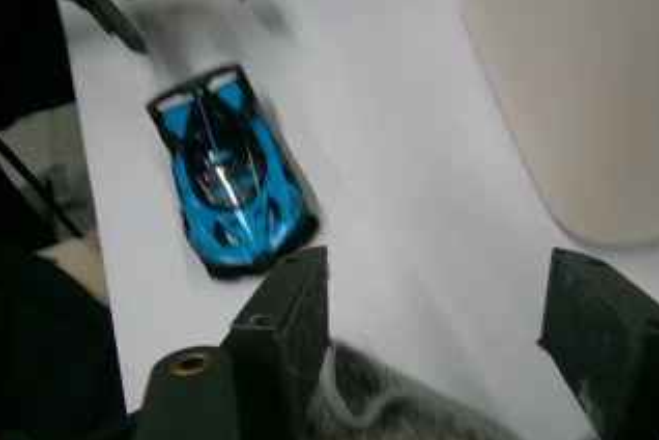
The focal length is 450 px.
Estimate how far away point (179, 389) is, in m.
0.062
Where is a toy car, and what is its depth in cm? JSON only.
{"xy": [249, 216], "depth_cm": 24.5}
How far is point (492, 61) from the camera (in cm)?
30.6
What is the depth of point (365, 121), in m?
0.300
